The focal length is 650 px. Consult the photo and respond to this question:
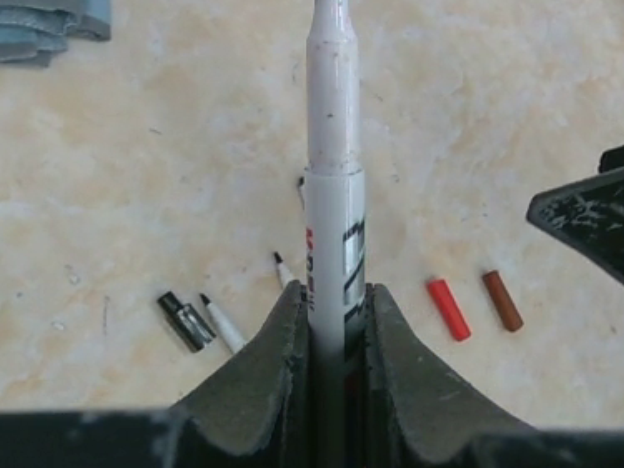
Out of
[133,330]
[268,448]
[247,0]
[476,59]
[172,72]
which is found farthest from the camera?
[476,59]

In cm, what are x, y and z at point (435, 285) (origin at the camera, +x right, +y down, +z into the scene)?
(7.9, 3.3, 41.4)

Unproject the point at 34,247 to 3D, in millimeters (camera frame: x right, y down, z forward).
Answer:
(-134, 6, 317)

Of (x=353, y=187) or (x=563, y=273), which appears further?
(x=563, y=273)

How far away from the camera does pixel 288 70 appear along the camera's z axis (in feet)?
1.35

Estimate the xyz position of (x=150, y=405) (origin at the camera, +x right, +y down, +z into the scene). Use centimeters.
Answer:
(-7.9, 8.4, 32.3)

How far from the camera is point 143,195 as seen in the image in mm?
349

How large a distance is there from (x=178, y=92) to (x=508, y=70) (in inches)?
10.83

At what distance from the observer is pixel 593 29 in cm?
58.1

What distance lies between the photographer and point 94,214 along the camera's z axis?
1.097ft

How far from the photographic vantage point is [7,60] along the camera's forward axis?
0.33m

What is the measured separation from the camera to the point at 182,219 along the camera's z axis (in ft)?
1.17

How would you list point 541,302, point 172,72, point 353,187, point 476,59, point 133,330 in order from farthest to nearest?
point 476,59
point 541,302
point 172,72
point 133,330
point 353,187

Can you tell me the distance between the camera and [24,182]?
1.061 feet

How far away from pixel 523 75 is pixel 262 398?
490 millimetres

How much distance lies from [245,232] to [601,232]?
0.644 ft

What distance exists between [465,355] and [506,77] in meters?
0.23

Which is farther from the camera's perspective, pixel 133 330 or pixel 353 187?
pixel 133 330

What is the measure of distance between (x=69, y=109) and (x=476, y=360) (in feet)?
0.94

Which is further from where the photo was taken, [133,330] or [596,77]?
[596,77]

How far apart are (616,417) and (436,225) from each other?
0.649 ft

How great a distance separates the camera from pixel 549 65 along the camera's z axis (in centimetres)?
53.6

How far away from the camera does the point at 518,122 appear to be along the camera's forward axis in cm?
50.0
